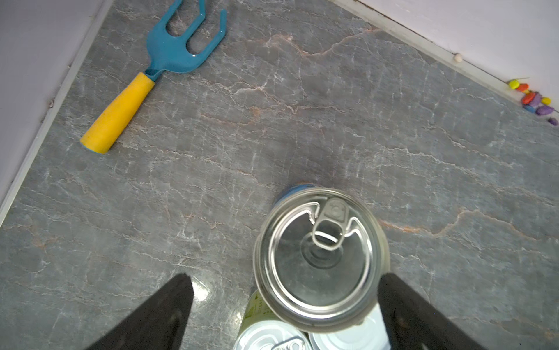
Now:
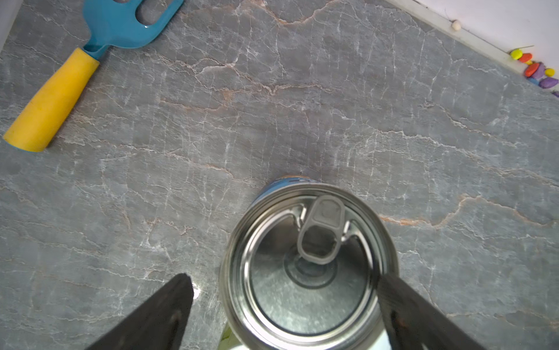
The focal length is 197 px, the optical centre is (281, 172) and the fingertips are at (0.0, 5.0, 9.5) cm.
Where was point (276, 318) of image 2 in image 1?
[293, 289]
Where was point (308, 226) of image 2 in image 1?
[320, 221]
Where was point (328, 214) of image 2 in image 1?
[336, 213]
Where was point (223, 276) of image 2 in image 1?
[255, 254]
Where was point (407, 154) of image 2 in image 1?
[410, 169]
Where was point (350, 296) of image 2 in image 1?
[351, 277]
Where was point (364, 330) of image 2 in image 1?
[361, 304]
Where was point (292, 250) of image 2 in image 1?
[307, 238]
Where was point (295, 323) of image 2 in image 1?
[307, 294]
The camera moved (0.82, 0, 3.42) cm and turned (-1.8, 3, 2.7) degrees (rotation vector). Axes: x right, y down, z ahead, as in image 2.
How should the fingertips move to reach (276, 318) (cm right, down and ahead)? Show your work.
Same point in image 1: (293, 289)
Lens distortion: small
Without the rotation = (293, 289) rotated by (1.8, -3, -2.7) degrees = (288, 280)
Shift in y = 280 - 318 = -38 px
Pixels from centre = 280 - 172 = 108 px
Depth = (focal length · move down - pixels from centre · move ahead) / shift = (197 · 0 - 108 · 3.42) / (-38) = (0 - 369.36) / (-38) = -369.36 / (-38) = 9.7 cm
Right of the camera ≈ -0.3 cm
Down from the camera ≈ 6.8 cm
From the fingertips = (right, down, depth) - fingertips = (-0.3, 6.8, 9.7) - (0.0, 5.0, 9.5) = (-0.3, 1.8, 0.2) cm
Between the fingers? maybe
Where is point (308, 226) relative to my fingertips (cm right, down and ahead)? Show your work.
Same point in image 1: (320, 221)
Lens distortion: small
Without the rotation = (320, 221) rotated by (1.8, -3, -2.7) degrees = (311, 212)
Shift in y = 212 - 226 = -14 px
Pixels from centre = 212 - 172 = 40 px
Depth = (focal length · move down - pixels from centre · move ahead) / shift = (197 · 0 - 40 · 3.42) / (-14) = (0 - 136.8) / (-14) = -136.8 / (-14) = 9.8 cm
Right of the camera ≈ 1.3 cm
Down from the camera ≈ 2.5 cm
From the fingertips = (right, down, depth) - fingertips = (1.3, 2.5, 9.8) - (0.0, 5.0, 9.5) = (1.3, -2.5, 0.3) cm
Between the fingers? no
